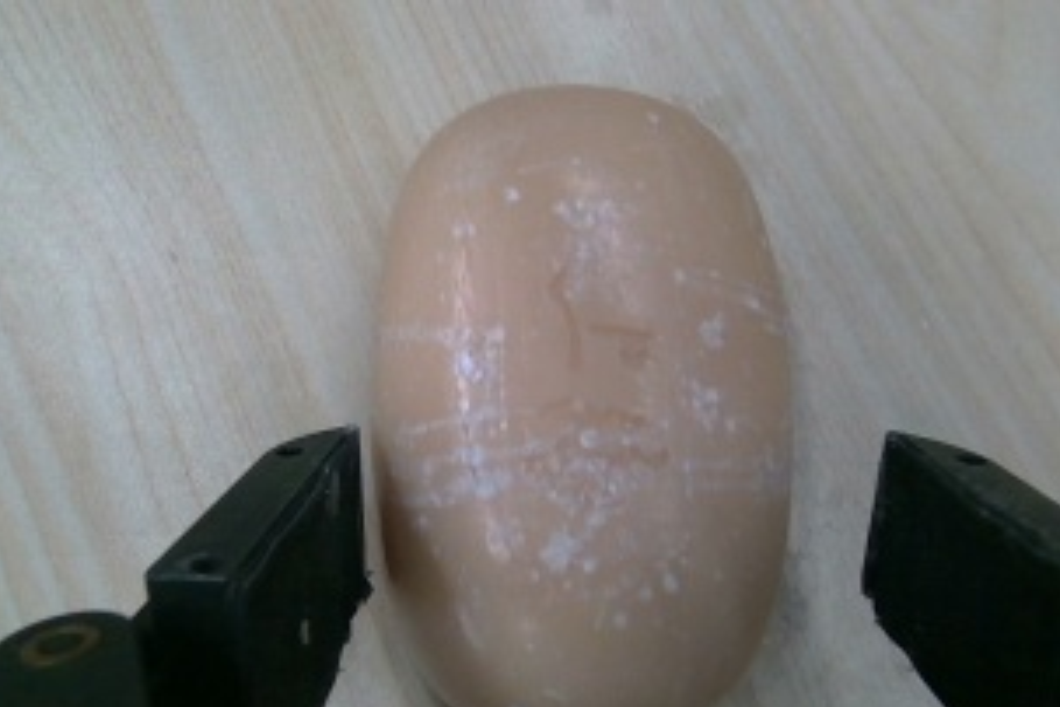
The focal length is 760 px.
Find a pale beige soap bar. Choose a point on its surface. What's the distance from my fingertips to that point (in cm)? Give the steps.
Where the fingertips would meet: pixel (601, 463), depth ≈ 11.2 cm
Pale beige soap bar: pixel (582, 428), depth ≈ 9.4 cm
Forward = object depth − fingertip depth = 9.4 − 11.2 = -1.8 cm
Right of the fingertips ≈ -0.4 cm
Down from the fingertips ≈ -0.5 cm
Straight-line distance = √(forward² + right² + down²) = √((-1.8)² + (-0.4)² + (-0.5)²) = 1.9 cm
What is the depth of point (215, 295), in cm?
12.2
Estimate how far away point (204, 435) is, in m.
0.120
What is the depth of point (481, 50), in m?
0.129
